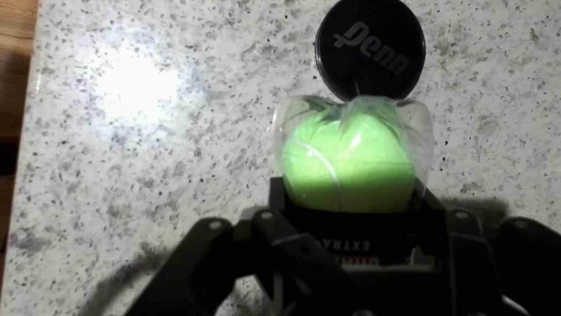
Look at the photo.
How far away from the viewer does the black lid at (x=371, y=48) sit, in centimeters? 21.8 cm
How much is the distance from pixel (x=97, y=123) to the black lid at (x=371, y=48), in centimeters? 18.4 cm
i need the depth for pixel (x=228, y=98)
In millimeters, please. 214 mm
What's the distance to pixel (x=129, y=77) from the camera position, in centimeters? 20.5 cm
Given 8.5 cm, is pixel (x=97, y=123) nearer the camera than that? No
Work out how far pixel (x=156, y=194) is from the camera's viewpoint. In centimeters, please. 20.8 cm
